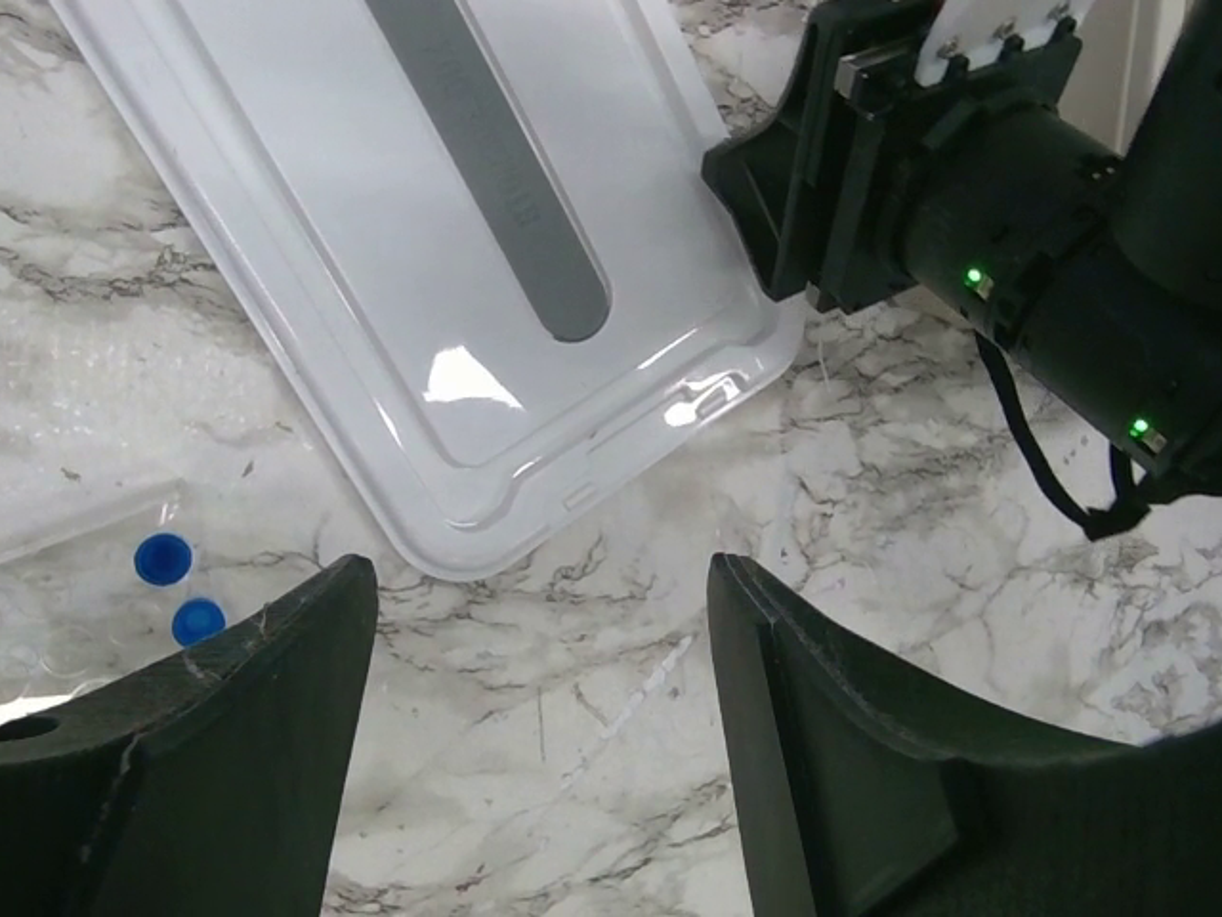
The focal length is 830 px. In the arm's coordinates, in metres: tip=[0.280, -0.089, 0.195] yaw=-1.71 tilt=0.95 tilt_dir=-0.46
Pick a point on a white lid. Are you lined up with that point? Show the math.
White lid: at (428, 157)
Spot straight below the gripper: (366, 524)
Gap right in the image ≈ 0.019 m
Gap up in the image ≈ 0.139 m
Image right, in the arm's axes = (cos(yaw), sin(yaw)) = (cos(-1.71), sin(-1.71)) = (-0.139, -0.990)
Image up, in the arm's axes = (-sin(yaw), cos(yaw)) = (0.990, -0.139)
Move = gap right · image right + gap up · image up = 0.019 · (-0.139, -0.990) + 0.139 · (0.990, -0.139) = (0.135, -0.038) m
New position = tip + move = (0.280, -0.089) + (0.135, -0.038) = (0.415, -0.127) m
Distance to move = √(0.135² + (-0.038)²) = 0.140 m
Lined up (within 0.02 m)? 0.140 ≥ 0.02, so no
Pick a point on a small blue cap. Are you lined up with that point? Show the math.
Small blue cap: at (165, 549)
Spot straight below the gripper: (366, 524)
Gap right in the image ≈ -0.065 m
Gap up in the image ≈ -0.001 m
Image right, in the arm's axes = (cos(yaw), sin(yaw)) = (cos(-1.71), sin(-1.71)) = (-0.139, -0.990)
Image up, in the arm's axes = (-sin(yaw), cos(yaw)) = (0.990, -0.139)
Move = gap right · image right + gap up · image up = -0.065 · (-0.139, -0.990) + (-0.001) · (0.990, -0.139) = (0.008, 0.064) m
New position = tip + move = (0.280, -0.089) + (0.008, 0.064) = (0.288, -0.025) m
Distance to move = √(0.008² + 0.064²) = 0.064 m
Lined up (within 0.02 m)? 0.064 ≥ 0.02, so no
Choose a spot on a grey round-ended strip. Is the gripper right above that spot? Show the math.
Grey round-ended strip: at (541, 262)
Spot straight below the gripper: (366, 524)
Gap right in the image ≈ 0.068 m
Gap up in the image ≈ 0.106 m
Image right, in the arm's axes = (cos(yaw), sin(yaw)) = (cos(-1.71), sin(-1.71)) = (-0.139, -0.990)
Image up, in the arm's axes = (-sin(yaw), cos(yaw)) = (0.990, -0.139)
Move = gap right · image right + gap up · image up = 0.068 · (-0.139, -0.990) + 0.106 · (0.990, -0.139) = (0.095, -0.082) m
New position = tip + move = (0.280, -0.089) + (0.095, -0.082) = (0.375, -0.171) m
Distance to move = √(0.095² + (-0.082)²) = 0.125 m
Lined up (within 0.02 m)? 0.125 ≥ 0.02, so no
